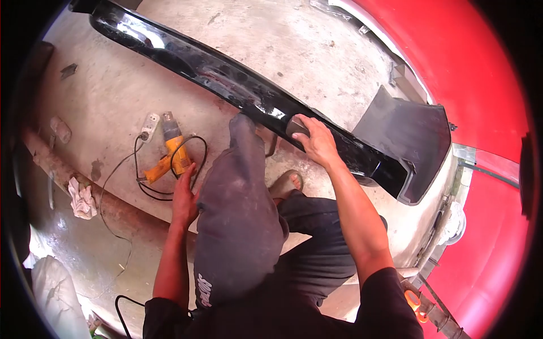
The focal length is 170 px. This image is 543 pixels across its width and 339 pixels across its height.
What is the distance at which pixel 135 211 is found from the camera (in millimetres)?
437

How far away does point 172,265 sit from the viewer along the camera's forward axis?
0.299 metres

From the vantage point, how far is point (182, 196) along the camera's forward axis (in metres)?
0.368

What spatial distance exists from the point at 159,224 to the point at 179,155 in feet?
0.825

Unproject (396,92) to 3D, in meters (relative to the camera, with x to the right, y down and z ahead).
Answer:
(0.831, -0.552, 0.793)

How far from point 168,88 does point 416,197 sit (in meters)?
1.034

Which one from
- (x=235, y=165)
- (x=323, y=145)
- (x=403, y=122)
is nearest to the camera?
(x=235, y=165)

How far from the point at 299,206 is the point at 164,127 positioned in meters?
0.568

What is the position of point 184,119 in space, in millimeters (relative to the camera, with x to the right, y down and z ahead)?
(-323, -220, 578)

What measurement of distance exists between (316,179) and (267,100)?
19.06 inches

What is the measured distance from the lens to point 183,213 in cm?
35.6

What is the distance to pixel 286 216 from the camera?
23.78 inches

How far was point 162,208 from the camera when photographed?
25.97 inches

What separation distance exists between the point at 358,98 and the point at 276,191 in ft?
2.070

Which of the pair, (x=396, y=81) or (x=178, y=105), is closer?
(x=178, y=105)

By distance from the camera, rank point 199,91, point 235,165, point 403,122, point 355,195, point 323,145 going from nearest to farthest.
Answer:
point 235,165 → point 355,195 → point 323,145 → point 199,91 → point 403,122

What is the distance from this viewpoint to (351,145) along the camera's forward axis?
0.508 meters

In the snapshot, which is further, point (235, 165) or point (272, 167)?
point (272, 167)

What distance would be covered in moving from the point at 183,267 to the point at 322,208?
0.485 metres

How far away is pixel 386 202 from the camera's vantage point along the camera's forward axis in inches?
38.85

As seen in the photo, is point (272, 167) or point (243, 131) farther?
point (272, 167)

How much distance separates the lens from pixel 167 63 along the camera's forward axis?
339 mm

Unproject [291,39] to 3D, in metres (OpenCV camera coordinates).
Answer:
(0.098, -0.604, 0.576)
